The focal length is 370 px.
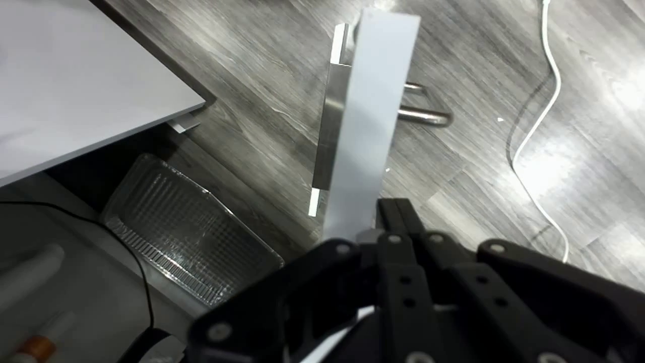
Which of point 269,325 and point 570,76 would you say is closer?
point 269,325

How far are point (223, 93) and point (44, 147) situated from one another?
531mm

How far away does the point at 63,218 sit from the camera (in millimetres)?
1057

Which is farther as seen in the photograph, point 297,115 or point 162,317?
point 162,317

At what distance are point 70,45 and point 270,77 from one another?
1.361ft

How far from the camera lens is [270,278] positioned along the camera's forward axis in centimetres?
10.6

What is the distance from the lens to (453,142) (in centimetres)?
92.8

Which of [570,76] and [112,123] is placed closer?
[112,123]

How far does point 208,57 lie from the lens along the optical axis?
935 mm

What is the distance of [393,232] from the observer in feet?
0.43

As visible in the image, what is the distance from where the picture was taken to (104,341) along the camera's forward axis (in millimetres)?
887

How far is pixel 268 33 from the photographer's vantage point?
890 millimetres

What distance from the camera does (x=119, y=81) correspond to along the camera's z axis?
2.304 feet

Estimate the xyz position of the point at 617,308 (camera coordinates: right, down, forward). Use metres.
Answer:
(0.073, 0.032, 0.093)

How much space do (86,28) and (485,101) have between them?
88.7 centimetres

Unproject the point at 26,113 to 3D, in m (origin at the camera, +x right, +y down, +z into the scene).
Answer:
(-0.402, -0.093, 0.499)

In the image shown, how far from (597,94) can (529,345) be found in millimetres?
989

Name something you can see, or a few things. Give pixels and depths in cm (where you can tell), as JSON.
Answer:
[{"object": "swung-out bottom cabinet door", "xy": [370, 126]}, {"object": "white panel", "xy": [85, 90], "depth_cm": 61.8}]
